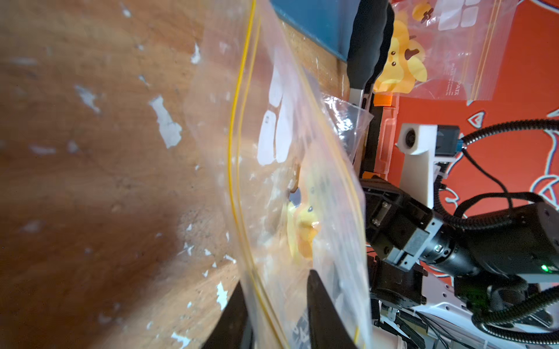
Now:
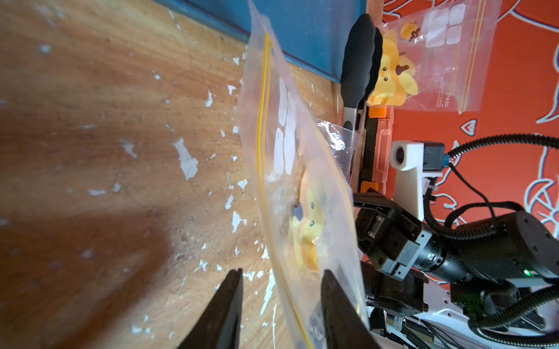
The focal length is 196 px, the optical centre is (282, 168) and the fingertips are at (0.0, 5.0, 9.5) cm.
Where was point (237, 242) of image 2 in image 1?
[228, 226]
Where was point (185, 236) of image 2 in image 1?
[166, 214]
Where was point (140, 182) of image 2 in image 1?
[105, 144]
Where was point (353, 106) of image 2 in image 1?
[360, 87]
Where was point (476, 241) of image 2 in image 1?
[489, 233]
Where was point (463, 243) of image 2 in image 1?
[474, 234]
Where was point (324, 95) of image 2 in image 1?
[329, 73]
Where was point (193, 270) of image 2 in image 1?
[176, 254]
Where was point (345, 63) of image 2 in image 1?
[353, 39]
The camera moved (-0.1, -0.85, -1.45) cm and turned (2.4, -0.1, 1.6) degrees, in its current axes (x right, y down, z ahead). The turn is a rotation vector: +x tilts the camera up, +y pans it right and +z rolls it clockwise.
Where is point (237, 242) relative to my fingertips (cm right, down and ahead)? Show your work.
Same point in image 1: (228, 226)
Lens distortion: small
With the camera's turn undone = (228, 226) rotated by (-2.4, 0.1, -1.6) degrees = (229, 237)
Shift in x = 229 - 237 = -8 px, too small to triangulate
Depth by eye ~ 13.5 cm
Right of the camera ~ -3.2 cm
Down from the camera ~ 4.8 cm
From the fingertips = (right, down, depth) - fingertips = (-3.2, 4.8, 13.5) - (0.0, 5.0, 9.5) = (-3.2, -0.2, 4.0) cm
If I closed now, would that point be between the fingertips? no
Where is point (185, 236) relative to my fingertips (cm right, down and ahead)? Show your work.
Same point in image 1: (166, 214)
Lens distortion: small
With the camera's turn undone = (166, 214) rotated by (-2.4, 0.1, -1.6) degrees = (167, 226)
Shift in x = 167 - 185 = -18 px
Pixels from centre = 167 - 282 = -115 px
Depth = (focal length * move right - pixels from centre * move ahead) / shift = (196 * (-0.1) - (-115) * (-1.45)) / (-18) = (-19.6 - 166.75) / (-18) = -186.35 / (-18) = 10.4 cm
Right of the camera ~ -5.2 cm
Down from the camera ~ 3.4 cm
From the fingertips = (right, down, depth) - fingertips = (-5.2, 3.4, 10.4) - (0.0, 5.0, 9.5) = (-5.2, -1.6, 0.9) cm
If I closed now, would that point be between the fingertips? no
